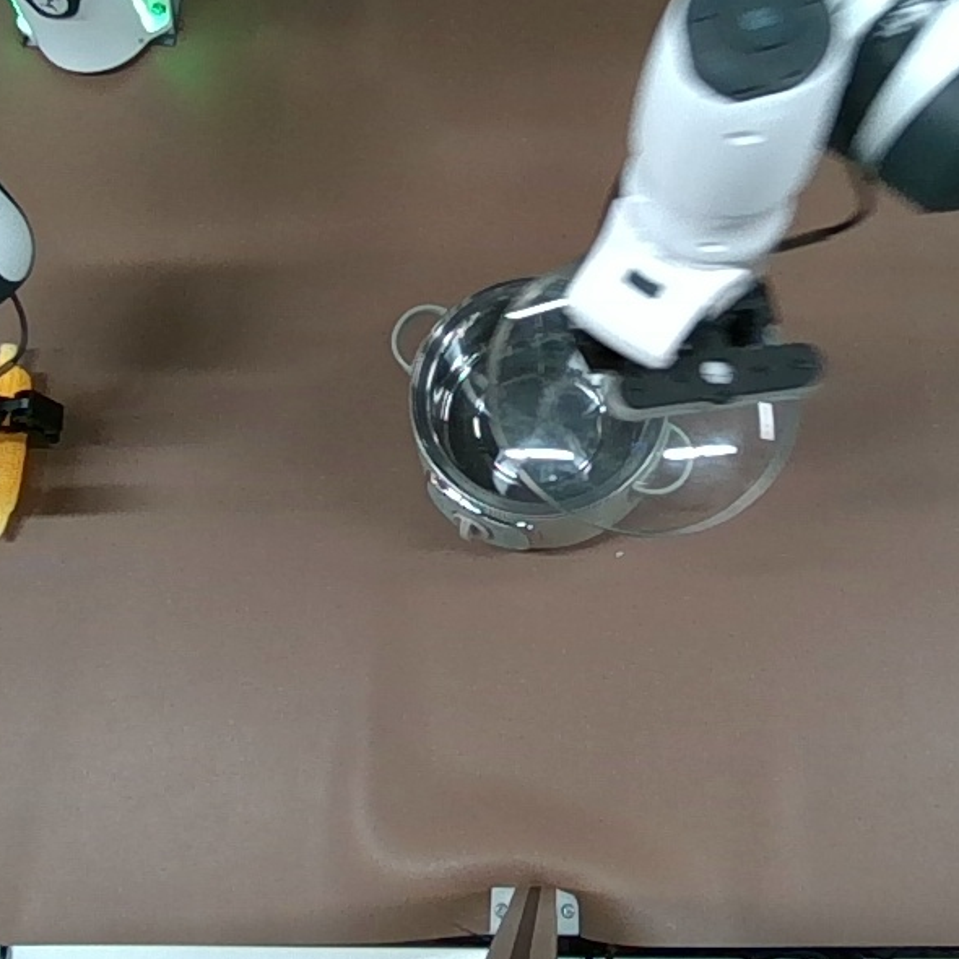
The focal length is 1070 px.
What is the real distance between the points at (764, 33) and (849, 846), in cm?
79.2
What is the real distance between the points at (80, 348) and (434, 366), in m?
0.423
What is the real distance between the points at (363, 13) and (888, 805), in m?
1.033
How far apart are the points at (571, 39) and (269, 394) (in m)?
0.549
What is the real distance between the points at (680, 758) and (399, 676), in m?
0.275
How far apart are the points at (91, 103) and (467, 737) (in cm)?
84.3
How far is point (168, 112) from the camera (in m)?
1.259
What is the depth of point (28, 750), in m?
1.014
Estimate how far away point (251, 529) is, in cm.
108.5
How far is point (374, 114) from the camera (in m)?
1.243
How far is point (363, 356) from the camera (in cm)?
114.5
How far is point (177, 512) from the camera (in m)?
1.093
